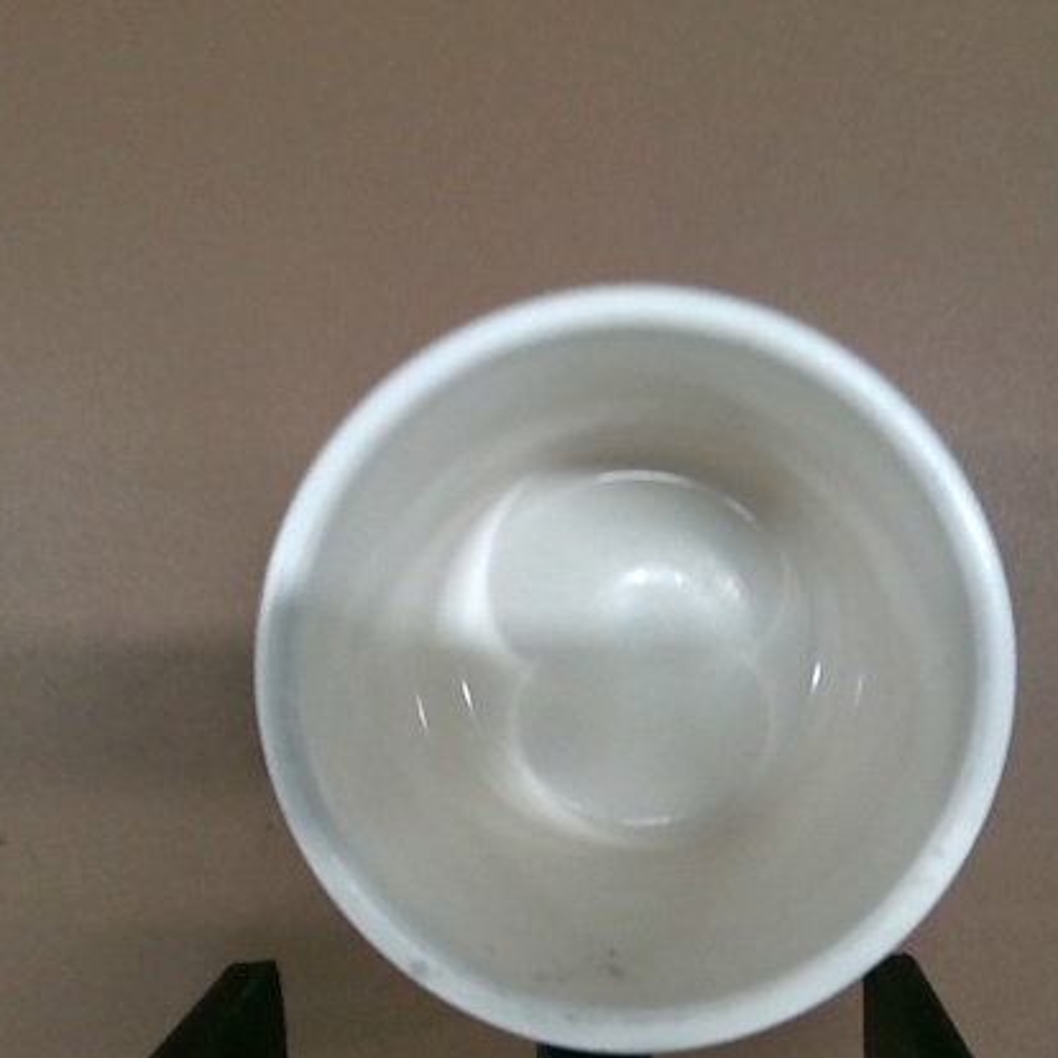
Give me the width of the cup at (637, 645), please. A rough figure will do. Don't use digits.

ten centimetres

